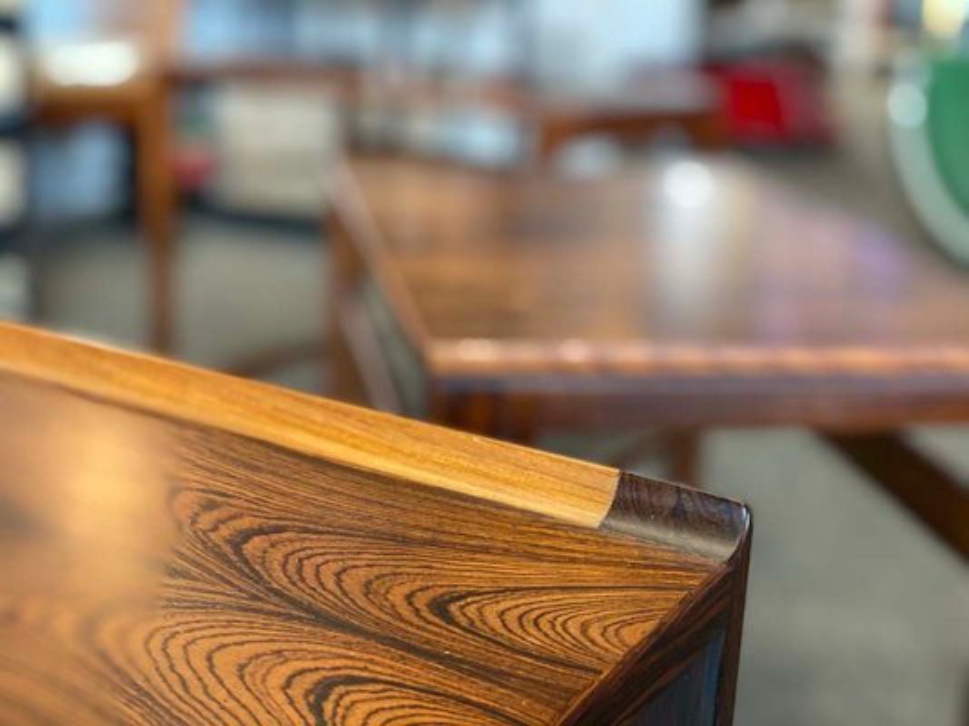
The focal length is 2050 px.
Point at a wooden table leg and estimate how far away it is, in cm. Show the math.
Pixel: (156, 211)
Edge pixels: (156, 84), (164, 349)
Size in the image = sqrt((164 - 156)^2 + (349 - 84)^2) = 265 px
Actual size ≈ 61.5 cm
Depth = focal length * actual size / size in the image = 2050 * 61.5 / 265 = 475.8 cm
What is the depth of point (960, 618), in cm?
390.0
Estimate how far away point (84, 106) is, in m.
4.666
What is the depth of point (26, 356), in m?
2.573
